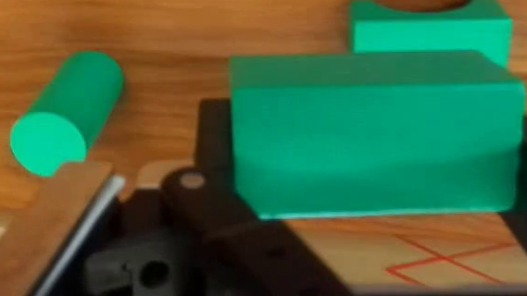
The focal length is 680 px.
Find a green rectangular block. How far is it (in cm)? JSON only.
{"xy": [377, 161], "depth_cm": 14.3}
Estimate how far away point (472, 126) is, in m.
0.141
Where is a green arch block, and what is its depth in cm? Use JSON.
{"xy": [431, 33], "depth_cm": 26.9}
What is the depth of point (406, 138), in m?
0.142
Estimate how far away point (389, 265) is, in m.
0.347
